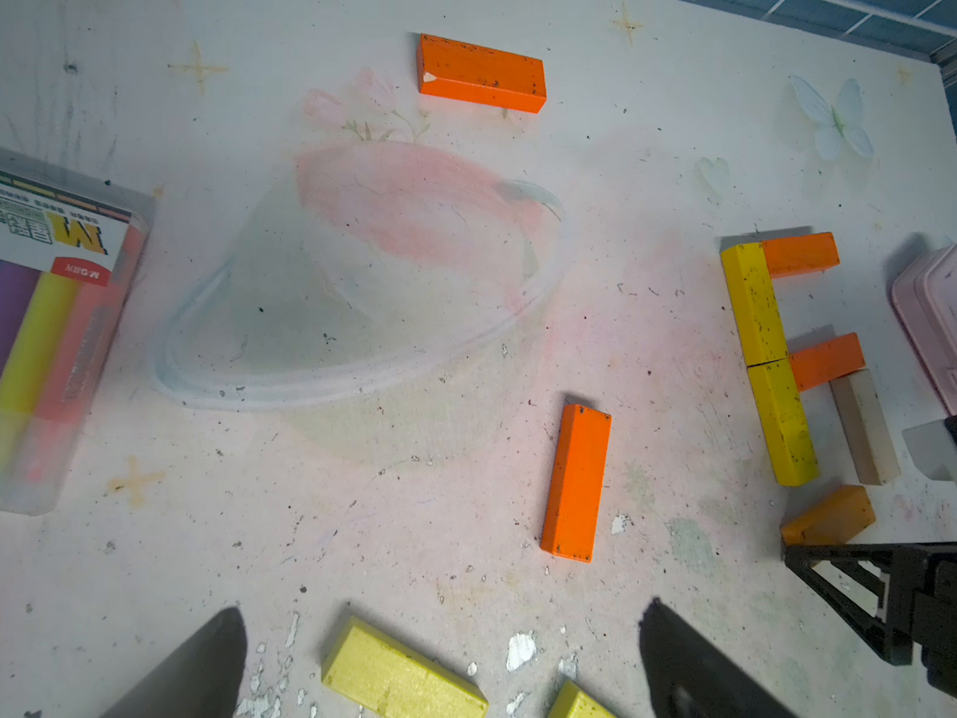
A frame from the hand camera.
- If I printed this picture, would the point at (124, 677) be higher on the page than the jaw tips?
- No
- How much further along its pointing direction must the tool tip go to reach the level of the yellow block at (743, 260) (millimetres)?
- 257 millimetres
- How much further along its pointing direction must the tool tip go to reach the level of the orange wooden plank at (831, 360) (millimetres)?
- 237 millimetres
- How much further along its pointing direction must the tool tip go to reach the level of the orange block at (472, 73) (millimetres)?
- 261 millimetres
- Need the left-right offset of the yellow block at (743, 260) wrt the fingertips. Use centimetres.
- Right: 23.4 centimetres
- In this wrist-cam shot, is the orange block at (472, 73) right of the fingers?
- Yes
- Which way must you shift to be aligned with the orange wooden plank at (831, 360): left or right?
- Right
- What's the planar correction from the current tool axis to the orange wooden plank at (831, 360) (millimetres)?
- Right: 317 millimetres, down: 47 millimetres
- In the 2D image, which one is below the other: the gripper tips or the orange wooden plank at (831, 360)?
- The gripper tips
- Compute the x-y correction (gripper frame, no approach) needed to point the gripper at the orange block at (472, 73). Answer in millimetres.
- Right: 19 millimetres, up: 137 millimetres
